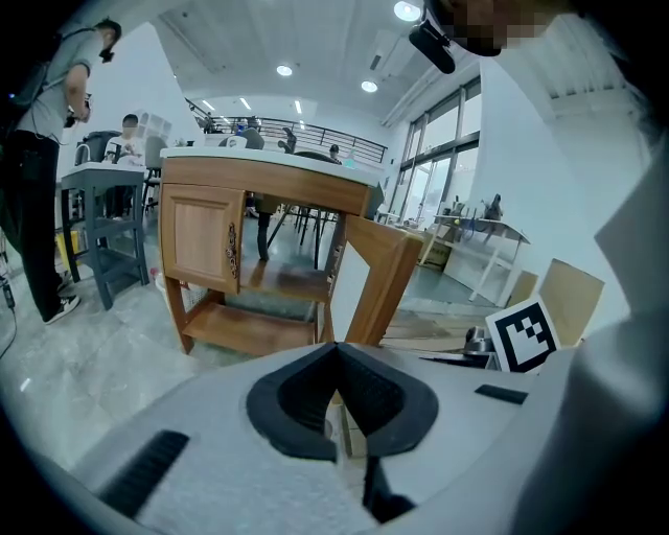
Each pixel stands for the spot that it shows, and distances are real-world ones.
The direct distance between the point at <444, 200> and the point at <431, 279> works out to 2.383 metres.
Judging by eye, the point at <310, 284> is 0.523 metres from the camera.
Depth comparison of the point at <444, 200> and the point at <396, 156>: the farther is the point at <396, 156>.
